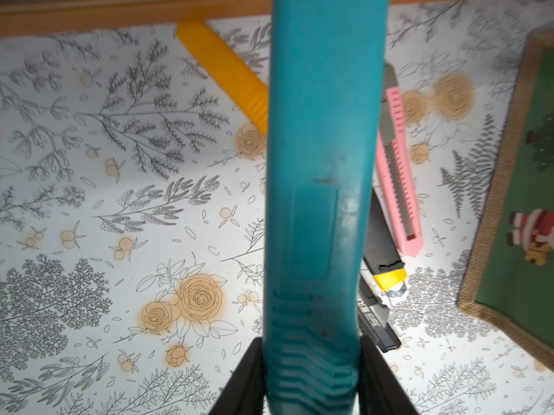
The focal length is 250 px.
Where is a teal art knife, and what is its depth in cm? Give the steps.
Location: (318, 180)
Endpoints: (265, 205), (369, 211)
Span in pixels = √((369 - 265)² + (211 - 205)²) = 104 px
Actual span ≈ 2.7 cm
Depth = focal length · actual span / span in pixels = 250 · 2.7 / 104 = 6.5 cm
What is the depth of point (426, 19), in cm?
21.7
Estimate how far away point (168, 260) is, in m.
0.219
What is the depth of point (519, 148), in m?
0.228
